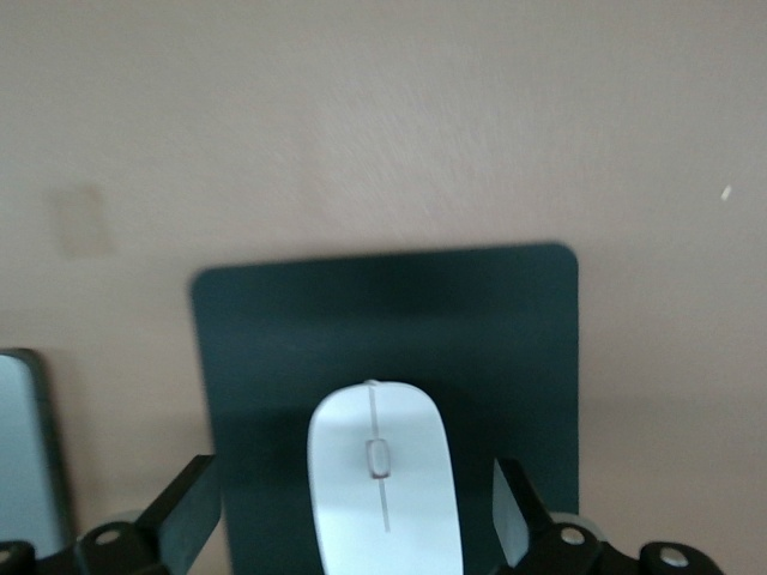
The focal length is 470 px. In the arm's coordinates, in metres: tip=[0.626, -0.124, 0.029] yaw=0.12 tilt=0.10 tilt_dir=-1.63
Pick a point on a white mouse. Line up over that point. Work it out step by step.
White mouse: pixel (381, 480)
Going straight down, the gripper lands at: (362, 434)
Error right in the image ≈ 0.007 m
Error up in the image ≈ -0.018 m
Image right, in the arm's axes = (cos(yaw), sin(yaw)) = (cos(0.12), sin(0.12)) = (0.993, 0.120)
Image up, in the arm's axes = (-sin(yaw), cos(yaw)) = (-0.120, 0.993)
Move = error right × image right + error up × image up = 0.007 × (0.993, 0.120) + (-0.018) × (-0.120, 0.993) = (0.009, -0.017) m
Goal = tip + move = (0.626, -0.124) + (0.009, -0.017) = (0.635, -0.141) m
Distance to move = √(0.009² + (-0.017)²) = 0.019 m
Lined up before the move (within 0.02 m)? 0.019 < 0.02, so yes
